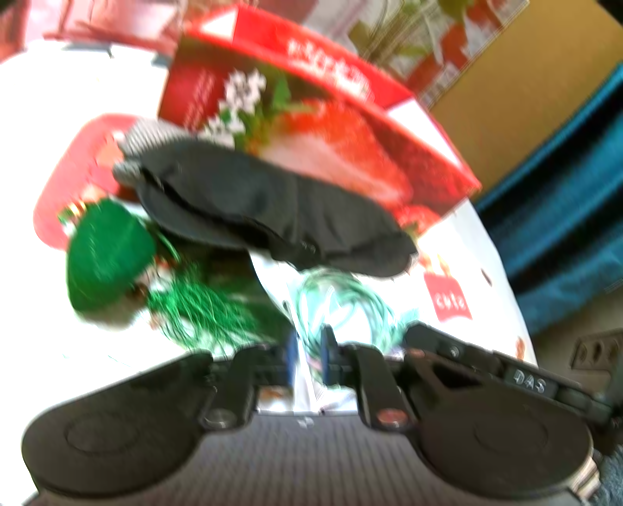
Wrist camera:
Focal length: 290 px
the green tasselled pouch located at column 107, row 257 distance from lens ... 0.118 meters.
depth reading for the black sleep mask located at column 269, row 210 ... 0.193 meters.
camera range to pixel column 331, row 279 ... 0.205 meters.
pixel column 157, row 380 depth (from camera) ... 0.074 meters.
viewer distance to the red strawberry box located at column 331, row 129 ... 0.212 meters.
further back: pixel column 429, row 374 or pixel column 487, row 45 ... Pixel column 487, row 45.
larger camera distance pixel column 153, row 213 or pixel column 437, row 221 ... Pixel column 437, row 221.
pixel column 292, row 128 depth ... 0.210 meters.
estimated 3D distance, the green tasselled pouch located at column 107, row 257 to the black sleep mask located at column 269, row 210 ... 0.108 meters.
